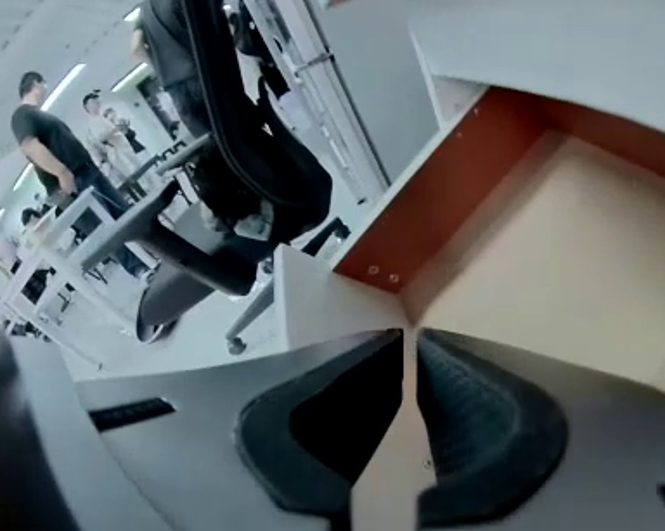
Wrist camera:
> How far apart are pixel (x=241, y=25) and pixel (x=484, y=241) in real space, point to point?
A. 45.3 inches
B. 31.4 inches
A. 45.3 inches
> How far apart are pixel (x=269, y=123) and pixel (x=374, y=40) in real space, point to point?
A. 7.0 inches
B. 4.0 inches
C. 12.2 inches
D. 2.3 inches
C. 12.2 inches
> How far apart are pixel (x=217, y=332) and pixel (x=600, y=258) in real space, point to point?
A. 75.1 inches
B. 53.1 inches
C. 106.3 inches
B. 53.1 inches
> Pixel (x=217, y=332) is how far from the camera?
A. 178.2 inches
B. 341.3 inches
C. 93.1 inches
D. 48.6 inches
D. 48.6 inches
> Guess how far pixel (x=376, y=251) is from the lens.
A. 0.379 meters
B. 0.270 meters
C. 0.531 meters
B. 0.270 meters
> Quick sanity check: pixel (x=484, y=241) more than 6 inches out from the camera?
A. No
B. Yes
B. Yes
